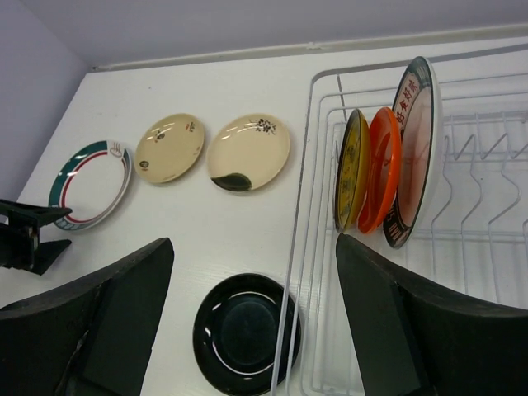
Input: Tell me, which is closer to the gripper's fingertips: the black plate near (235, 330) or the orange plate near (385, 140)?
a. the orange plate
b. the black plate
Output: a
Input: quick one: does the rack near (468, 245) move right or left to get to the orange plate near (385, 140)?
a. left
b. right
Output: a
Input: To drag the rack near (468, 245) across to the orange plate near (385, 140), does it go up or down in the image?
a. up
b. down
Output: a
